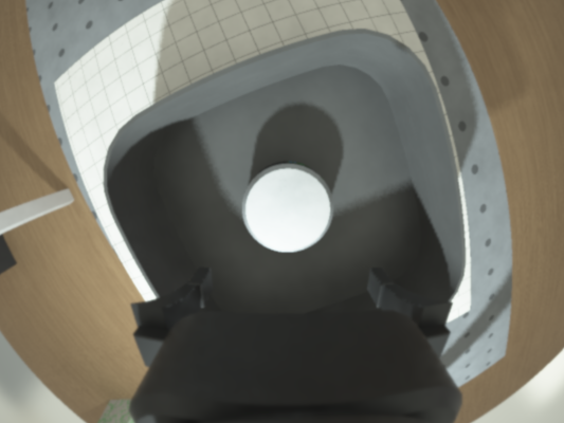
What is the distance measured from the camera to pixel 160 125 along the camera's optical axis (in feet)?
0.684

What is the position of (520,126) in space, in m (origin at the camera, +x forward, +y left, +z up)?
(1.099, -1.547, 0.541)

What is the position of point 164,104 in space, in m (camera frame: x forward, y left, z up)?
(0.159, 0.084, 0.076)

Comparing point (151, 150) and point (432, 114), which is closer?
point (432, 114)

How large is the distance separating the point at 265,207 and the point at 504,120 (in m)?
1.719

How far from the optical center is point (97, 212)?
0.274 metres

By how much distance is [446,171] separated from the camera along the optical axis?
18.3 cm

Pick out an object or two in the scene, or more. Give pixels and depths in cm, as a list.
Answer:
- can (287,206): 23.2 cm
- bin (322,124): 24.5 cm

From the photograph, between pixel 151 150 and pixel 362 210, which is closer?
pixel 151 150

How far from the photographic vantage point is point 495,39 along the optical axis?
0.950 meters

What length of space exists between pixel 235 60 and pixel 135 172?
5.90 inches

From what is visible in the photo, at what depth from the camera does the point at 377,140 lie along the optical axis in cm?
24.9

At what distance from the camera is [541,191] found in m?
1.217

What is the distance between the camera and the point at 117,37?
214mm

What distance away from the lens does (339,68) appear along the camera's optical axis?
0.750 ft

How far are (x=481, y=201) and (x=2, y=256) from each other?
9.455 ft

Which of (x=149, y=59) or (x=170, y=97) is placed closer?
(x=170, y=97)

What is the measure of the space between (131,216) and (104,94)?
16.5 cm
